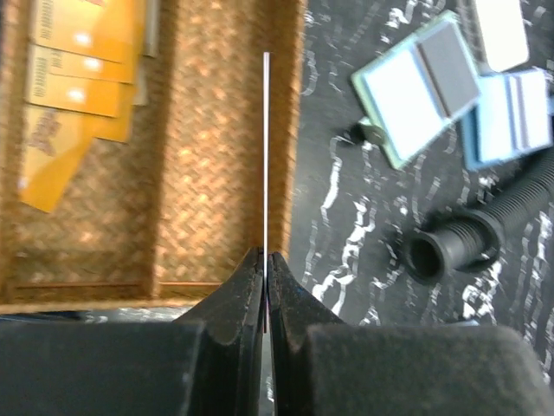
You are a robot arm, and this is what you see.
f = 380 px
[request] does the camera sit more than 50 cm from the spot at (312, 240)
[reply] no
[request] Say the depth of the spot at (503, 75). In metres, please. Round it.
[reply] Its depth is about 0.43 m.
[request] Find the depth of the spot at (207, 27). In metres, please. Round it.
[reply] 0.29 m.
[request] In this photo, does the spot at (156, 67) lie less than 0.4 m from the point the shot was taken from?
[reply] yes
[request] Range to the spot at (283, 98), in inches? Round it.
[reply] Its depth is about 11 in.
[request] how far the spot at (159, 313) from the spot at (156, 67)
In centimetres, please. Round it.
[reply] They're about 18 cm apart.
